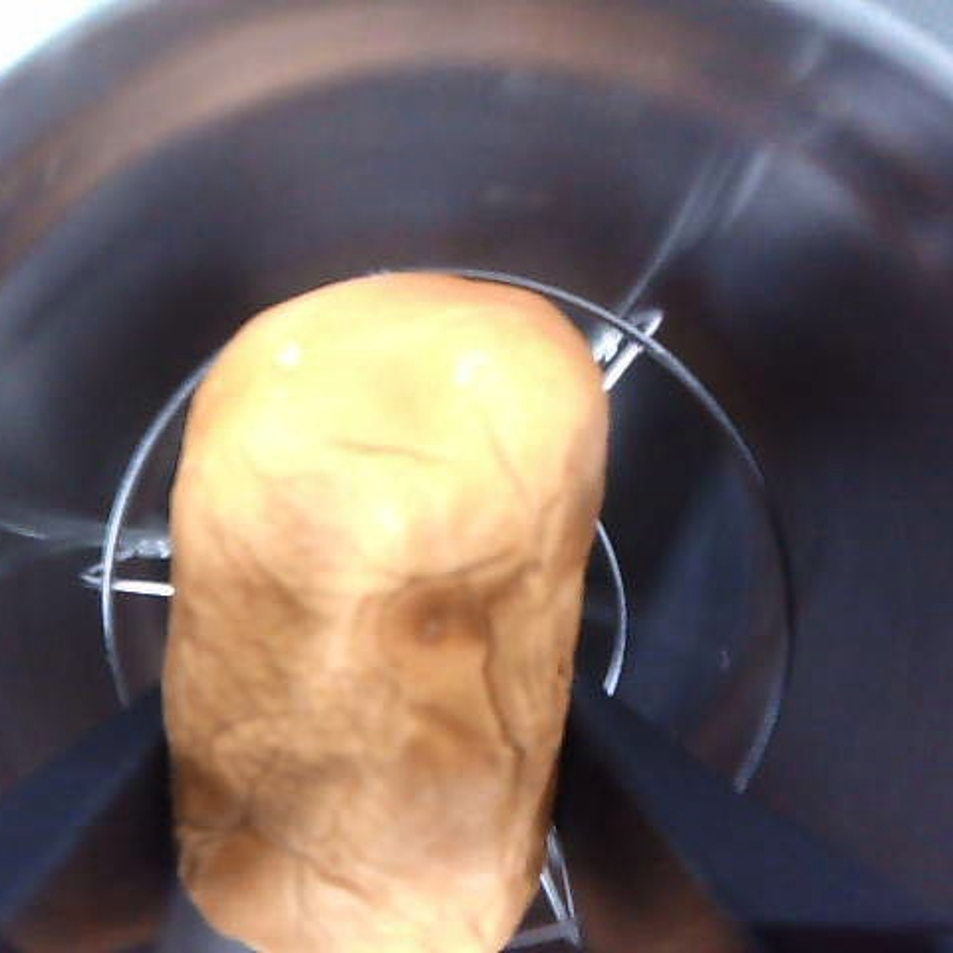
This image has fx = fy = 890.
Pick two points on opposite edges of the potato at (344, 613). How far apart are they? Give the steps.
Real size ≈ 3.9 cm
Endpoints: (172, 605), (579, 624)
Size in pixels = sqrt((579 - 172)^2 + (624 - 605)^2) = 407 px
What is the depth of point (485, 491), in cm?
7.9
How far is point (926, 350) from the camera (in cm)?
12.3
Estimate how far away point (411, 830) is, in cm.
7.9
